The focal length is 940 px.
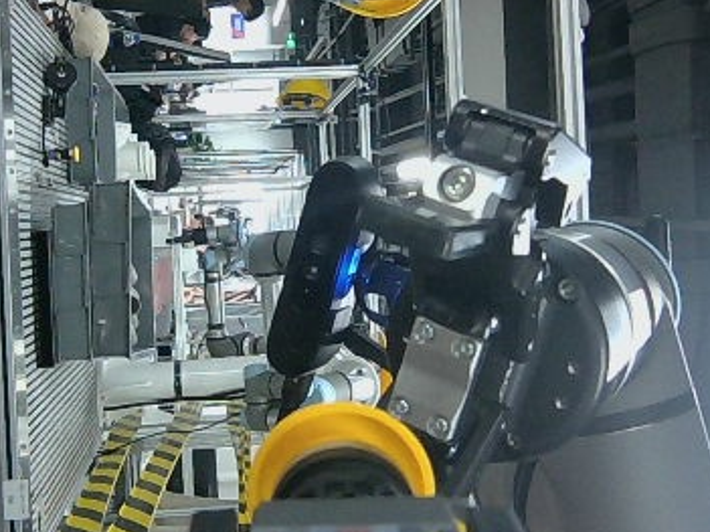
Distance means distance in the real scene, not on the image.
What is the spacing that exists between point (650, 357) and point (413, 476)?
0.853 ft

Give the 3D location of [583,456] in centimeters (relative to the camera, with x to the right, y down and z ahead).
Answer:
(9.7, 8.1, 41.6)

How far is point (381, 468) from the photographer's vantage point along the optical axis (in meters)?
0.177

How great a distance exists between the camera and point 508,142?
22.9 cm

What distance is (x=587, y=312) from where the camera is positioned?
0.956 feet

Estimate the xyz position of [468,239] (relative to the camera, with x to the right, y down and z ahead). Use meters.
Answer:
(0.026, -0.006, 0.221)

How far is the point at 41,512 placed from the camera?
1.989 m

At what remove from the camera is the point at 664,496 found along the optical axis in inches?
16.19

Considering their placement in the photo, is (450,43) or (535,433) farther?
(450,43)

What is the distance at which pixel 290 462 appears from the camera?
7.16 inches

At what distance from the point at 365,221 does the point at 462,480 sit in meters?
0.081

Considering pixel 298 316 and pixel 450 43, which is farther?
pixel 450 43

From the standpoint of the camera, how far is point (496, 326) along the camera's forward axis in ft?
0.854

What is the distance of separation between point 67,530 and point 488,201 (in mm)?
2122

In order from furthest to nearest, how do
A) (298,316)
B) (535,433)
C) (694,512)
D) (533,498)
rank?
(533,498) → (694,512) → (298,316) → (535,433)

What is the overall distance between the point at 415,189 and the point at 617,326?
0.130 metres

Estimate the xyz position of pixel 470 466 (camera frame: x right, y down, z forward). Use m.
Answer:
(0.031, 0.054, 0.261)

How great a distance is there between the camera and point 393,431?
0.187 metres

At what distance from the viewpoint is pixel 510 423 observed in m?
0.295

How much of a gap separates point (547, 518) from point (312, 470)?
28.4 centimetres

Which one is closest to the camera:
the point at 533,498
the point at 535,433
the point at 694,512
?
the point at 535,433

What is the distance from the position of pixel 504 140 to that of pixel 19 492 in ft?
6.000
